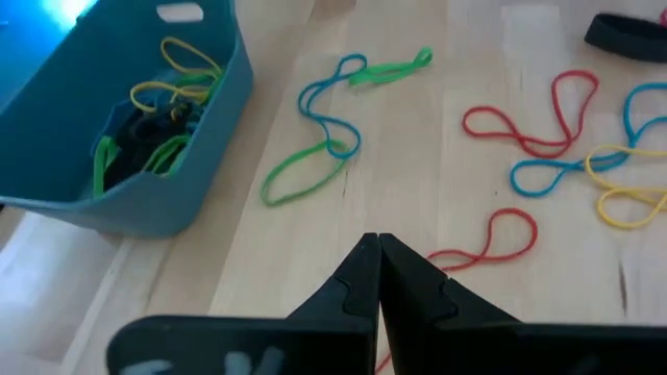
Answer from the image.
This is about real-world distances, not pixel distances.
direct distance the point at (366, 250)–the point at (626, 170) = 21.6 cm
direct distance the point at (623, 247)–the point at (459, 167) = 10.2 cm
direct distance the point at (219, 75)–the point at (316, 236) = 19.9 cm
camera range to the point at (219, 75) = 32.5 cm
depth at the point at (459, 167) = 23.5 cm
